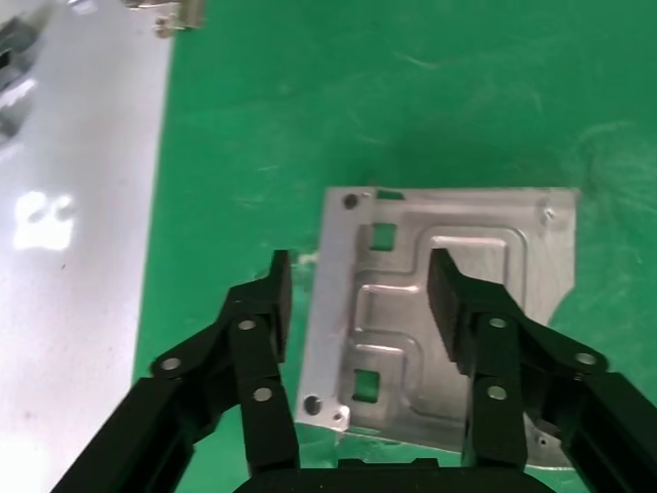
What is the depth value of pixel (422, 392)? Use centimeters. approximately 18 cm
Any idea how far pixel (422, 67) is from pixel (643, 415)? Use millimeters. approximately 199 mm
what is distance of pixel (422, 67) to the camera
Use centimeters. approximately 24 cm
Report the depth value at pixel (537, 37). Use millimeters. approximately 223 mm
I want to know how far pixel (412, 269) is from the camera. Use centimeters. approximately 19 cm
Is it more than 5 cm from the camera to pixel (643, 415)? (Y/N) Y
